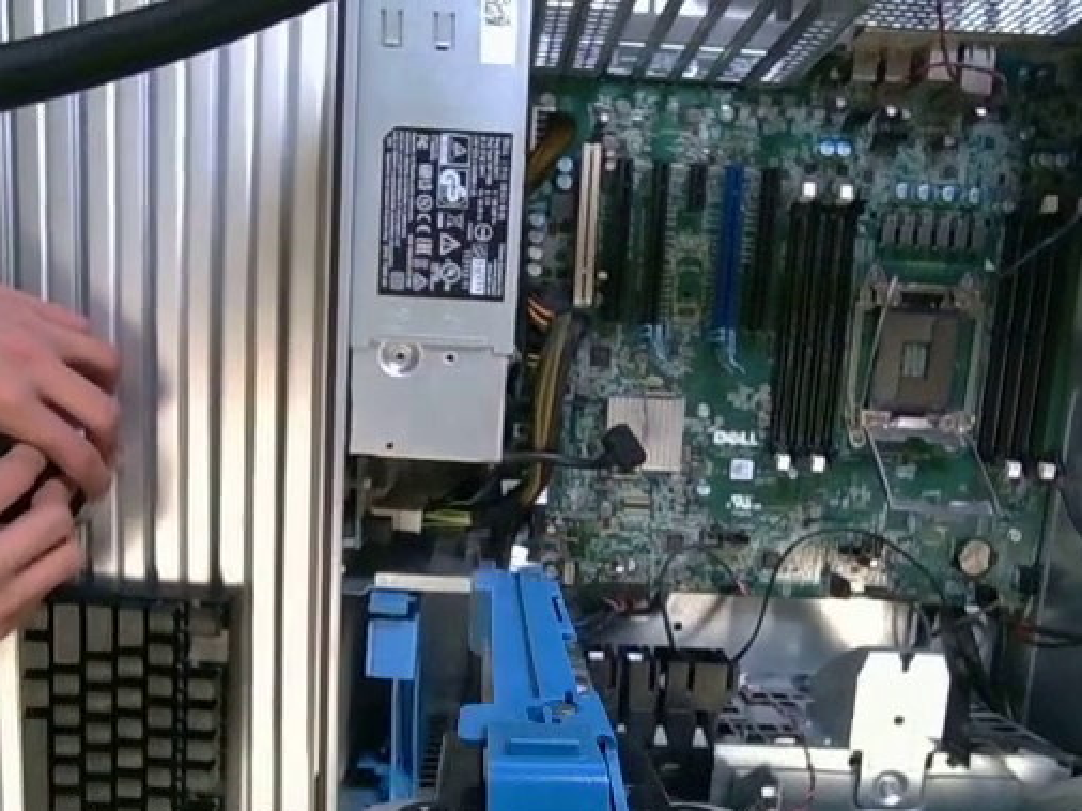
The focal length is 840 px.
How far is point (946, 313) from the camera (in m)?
0.483
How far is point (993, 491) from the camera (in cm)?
50.0
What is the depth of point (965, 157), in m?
0.472
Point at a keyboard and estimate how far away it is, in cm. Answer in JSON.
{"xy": [125, 750], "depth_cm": 50.6}
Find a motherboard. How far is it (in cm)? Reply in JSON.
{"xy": [798, 322], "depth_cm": 48.3}
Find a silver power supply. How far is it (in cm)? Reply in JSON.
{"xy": [424, 257], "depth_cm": 33.2}
